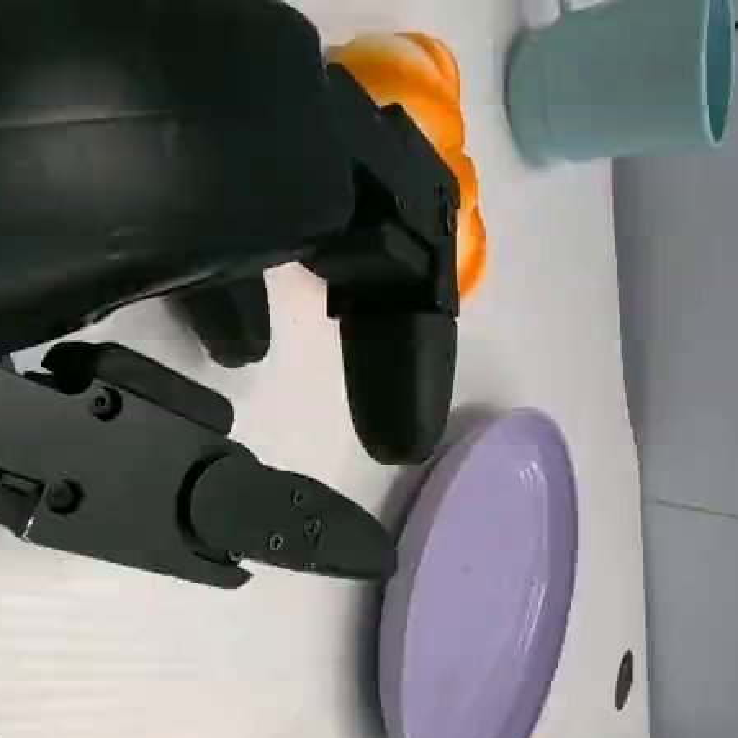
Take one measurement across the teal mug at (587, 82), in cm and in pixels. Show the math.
Actual size ≈ 11.2 cm
Endpoints: (504, 82), (733, 82)
Size in the image = 733 − 504 = 229 px
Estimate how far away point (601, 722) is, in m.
0.548
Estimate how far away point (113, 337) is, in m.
0.168
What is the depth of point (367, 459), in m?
0.258
